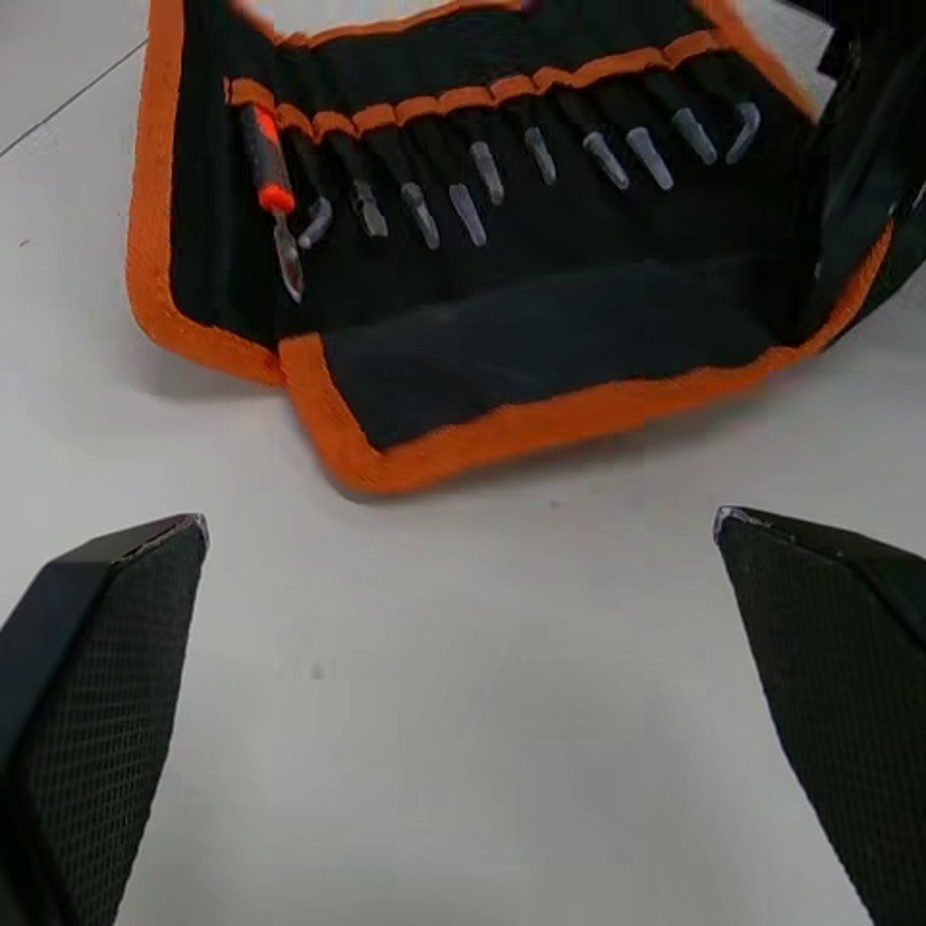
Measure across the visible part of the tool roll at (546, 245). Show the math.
Physical size ≈ 16.8 cm
Endpoints: (130, 245), (886, 245)
Size in pixels = 886 - 130 = 756 px
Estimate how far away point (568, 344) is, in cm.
17.8
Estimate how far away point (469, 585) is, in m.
0.15
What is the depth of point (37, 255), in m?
0.23
